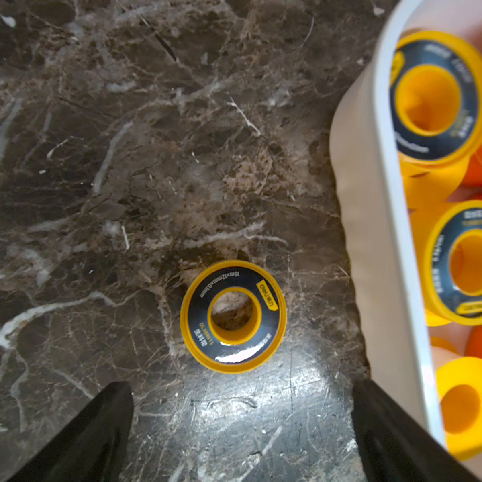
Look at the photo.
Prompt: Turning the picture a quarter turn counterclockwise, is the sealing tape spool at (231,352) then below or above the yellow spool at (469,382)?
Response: below

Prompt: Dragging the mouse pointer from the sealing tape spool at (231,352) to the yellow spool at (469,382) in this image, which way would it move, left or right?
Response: right

